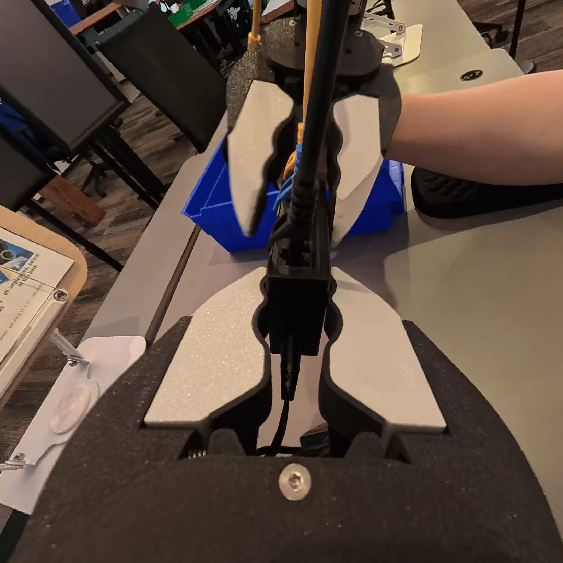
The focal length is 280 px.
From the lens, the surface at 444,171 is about 11.5in away.
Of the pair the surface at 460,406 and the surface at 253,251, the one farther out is the surface at 253,251.
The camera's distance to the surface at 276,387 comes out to 11.9in.
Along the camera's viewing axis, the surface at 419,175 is 14.6in out.
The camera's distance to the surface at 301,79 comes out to 6.4in.
